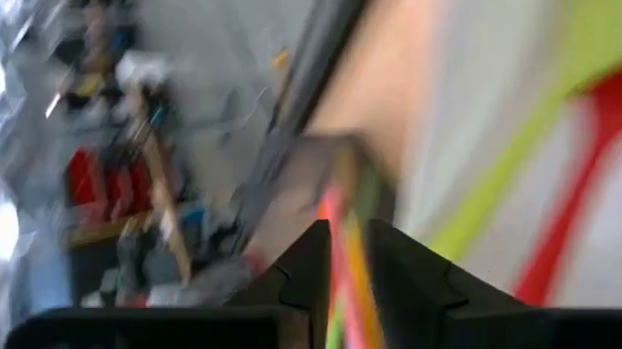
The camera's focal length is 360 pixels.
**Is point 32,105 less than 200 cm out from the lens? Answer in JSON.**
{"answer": false}

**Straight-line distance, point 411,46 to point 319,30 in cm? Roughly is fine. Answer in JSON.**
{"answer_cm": 10}

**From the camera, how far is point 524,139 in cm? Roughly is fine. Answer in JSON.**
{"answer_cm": 19}

